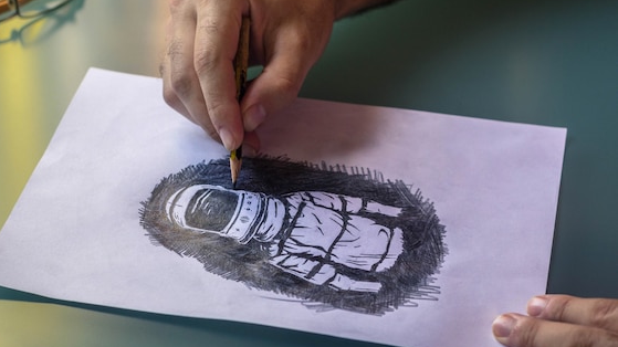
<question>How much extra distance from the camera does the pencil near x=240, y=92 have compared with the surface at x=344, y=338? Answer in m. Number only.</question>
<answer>0.09</answer>
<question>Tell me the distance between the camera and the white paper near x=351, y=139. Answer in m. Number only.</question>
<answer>0.65</answer>
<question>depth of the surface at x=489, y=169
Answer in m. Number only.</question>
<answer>0.62</answer>
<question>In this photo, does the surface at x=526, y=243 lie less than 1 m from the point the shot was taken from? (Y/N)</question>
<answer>Y.</answer>
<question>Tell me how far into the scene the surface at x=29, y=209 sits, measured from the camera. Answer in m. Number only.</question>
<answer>0.61</answer>
